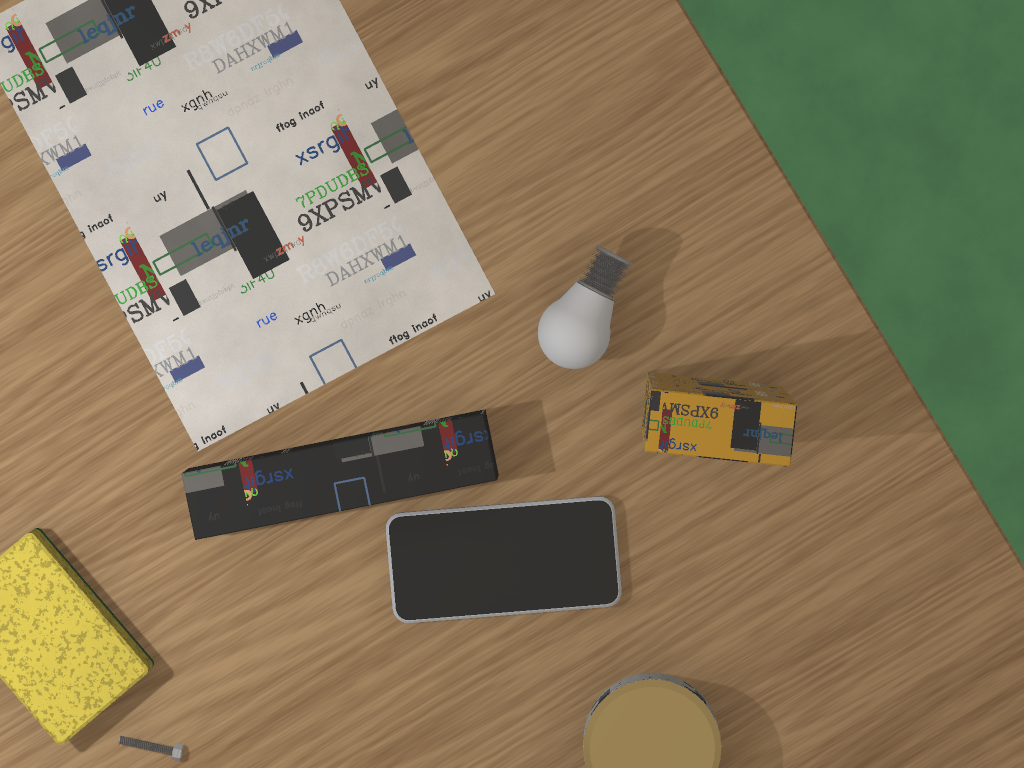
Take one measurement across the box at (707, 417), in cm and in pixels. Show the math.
True span ≈ 8.7 cm
Edge pixels: (643, 411), (794, 427)
Span in the image = √((794 - 643)² + (427 - 411)²) = 152 px
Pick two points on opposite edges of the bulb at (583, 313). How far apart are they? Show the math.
True span ≈ 7.6 cm
Edge pixels: (558, 364), (613, 253)
Span in the image = √((613 - 558)² + (364 - 253)²) = 124 px
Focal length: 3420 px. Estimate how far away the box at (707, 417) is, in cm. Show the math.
Depth = focal length · true span / span in the image = 3420 · 8.7 / 152 = 195.7 cm
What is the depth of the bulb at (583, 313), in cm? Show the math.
Depth = focal length · true span / span in the image = 3420 · 7.6 / 124 = 209.6 cm
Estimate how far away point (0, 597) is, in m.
2.109
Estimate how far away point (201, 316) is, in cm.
212.6
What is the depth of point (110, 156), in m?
2.121
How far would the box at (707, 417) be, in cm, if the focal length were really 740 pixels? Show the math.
Depth = focal length · true span / span in the image = 740 · 8.7 / 152 = 42.4 cm
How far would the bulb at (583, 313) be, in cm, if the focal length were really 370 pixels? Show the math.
Depth = focal length · true span / span in the image = 370 · 7.6 / 124 = 22.7 cm
